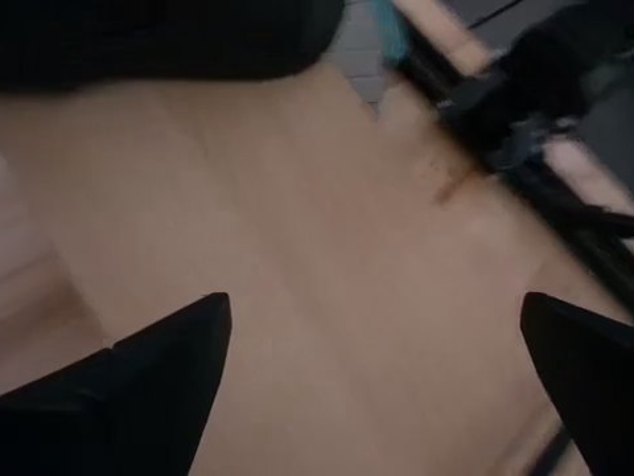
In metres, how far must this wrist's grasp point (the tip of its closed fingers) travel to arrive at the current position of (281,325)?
0.096

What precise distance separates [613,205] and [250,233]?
1.699 feet

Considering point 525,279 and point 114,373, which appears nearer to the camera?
point 114,373

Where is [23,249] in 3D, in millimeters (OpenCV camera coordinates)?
(-205, 8, 307)

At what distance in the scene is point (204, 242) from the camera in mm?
200

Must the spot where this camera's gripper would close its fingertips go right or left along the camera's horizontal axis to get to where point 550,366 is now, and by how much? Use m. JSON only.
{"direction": "right", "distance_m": 0.036}

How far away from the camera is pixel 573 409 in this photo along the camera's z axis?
84 mm

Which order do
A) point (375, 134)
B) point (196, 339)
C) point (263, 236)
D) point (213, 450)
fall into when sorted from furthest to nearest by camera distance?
point (375, 134)
point (263, 236)
point (213, 450)
point (196, 339)

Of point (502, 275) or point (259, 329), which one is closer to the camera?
point (259, 329)

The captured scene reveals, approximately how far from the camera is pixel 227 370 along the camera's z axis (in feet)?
0.595

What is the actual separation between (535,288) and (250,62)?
0.388 meters

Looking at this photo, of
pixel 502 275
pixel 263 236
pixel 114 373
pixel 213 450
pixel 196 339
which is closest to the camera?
pixel 114 373

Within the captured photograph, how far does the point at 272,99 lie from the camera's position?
24.8cm

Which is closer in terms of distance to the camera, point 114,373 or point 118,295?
point 114,373

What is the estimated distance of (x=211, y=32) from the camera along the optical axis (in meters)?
0.221

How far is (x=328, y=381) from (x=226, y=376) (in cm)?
4.6

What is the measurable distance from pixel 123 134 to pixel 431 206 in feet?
0.565

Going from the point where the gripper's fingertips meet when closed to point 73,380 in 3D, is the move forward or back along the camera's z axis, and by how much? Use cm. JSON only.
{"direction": "back", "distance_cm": 4.3}

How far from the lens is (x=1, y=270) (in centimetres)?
29.8

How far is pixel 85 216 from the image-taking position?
191 mm

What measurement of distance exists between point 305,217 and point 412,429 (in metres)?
0.116

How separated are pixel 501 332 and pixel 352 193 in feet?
0.384

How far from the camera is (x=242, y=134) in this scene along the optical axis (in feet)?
0.760

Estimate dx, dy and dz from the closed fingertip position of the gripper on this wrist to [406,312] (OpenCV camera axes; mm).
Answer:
(32, 19, 116)

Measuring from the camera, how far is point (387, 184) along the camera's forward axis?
0.827 feet

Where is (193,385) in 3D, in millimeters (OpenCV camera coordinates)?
(-25, 30, 87)

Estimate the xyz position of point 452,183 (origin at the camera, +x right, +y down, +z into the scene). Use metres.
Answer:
(0.157, -0.063, 0.487)
